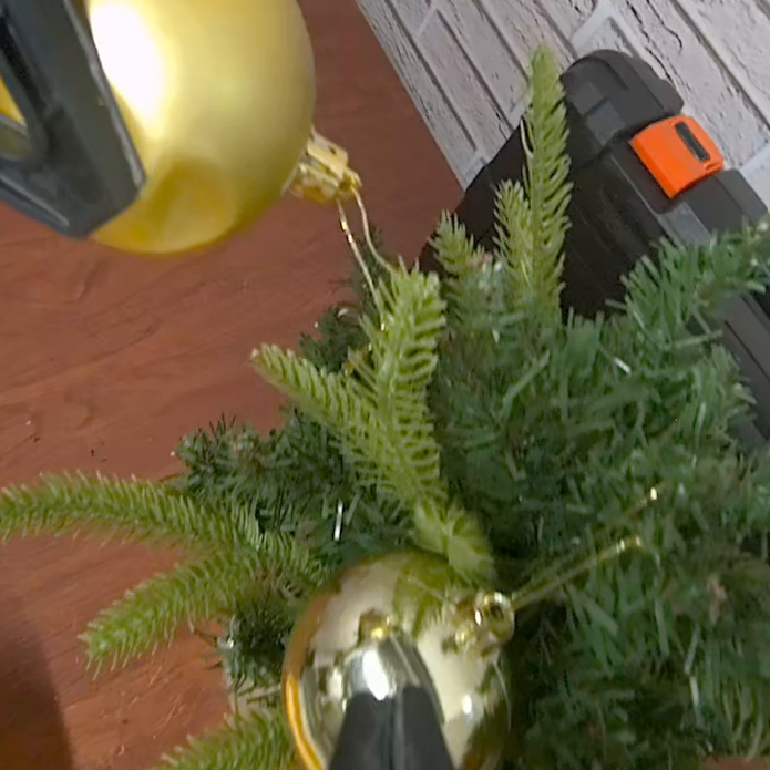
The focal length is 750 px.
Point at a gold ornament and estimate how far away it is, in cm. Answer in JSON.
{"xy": [390, 630], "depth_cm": 17.4}
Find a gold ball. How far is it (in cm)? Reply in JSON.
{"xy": [191, 7], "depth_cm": 11.6}
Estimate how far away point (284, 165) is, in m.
0.133
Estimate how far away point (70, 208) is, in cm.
11.8
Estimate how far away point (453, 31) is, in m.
0.795
